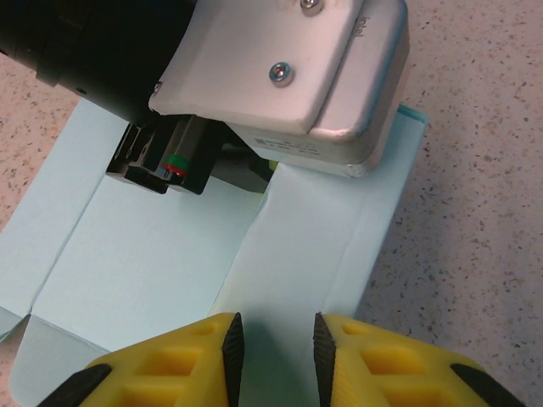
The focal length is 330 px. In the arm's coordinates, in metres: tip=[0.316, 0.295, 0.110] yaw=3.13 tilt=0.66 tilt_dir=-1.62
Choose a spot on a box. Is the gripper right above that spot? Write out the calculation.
Box: pixel (305, 253)
Spot straight below the gripper: (277, 329)
Offset right in the picture ≈ 0.008 m
Offset up in the picture ≈ 0.021 m
Picture right, in the arm's axes = (cos(yaw), sin(yaw)) = (cos(3.13), sin(3.13)) = (-1.000, 0.012)
Picture up, in the arm's axes = (-sin(yaw), cos(yaw)) = (-0.012, -1.000)
Move = offset right × picture right + offset up × picture up = 0.008 × (-1.000, 0.012) + 0.021 × (-0.012, -1.000) = (-0.008, -0.021) m
New position = tip + move = (0.316, 0.295) + (-0.008, -0.021) = (0.308, 0.274) m
Length of the move = √((-0.008)² + (-0.021)²) = 0.022 m
Lined up (within 0.02 m)? 0.022 ≥ 0.02, so no
